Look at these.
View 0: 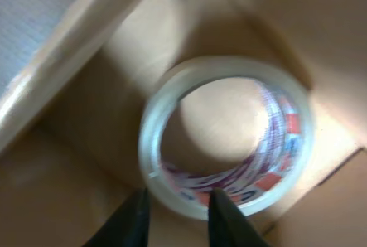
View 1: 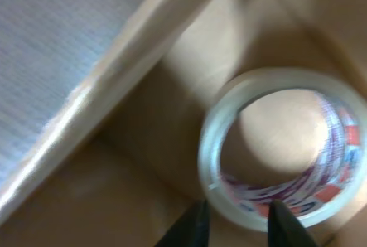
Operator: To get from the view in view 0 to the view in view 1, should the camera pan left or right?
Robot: Left.
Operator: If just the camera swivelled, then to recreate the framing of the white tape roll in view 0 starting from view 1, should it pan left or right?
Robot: Right.
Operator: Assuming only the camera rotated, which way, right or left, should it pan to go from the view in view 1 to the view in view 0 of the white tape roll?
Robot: Right.
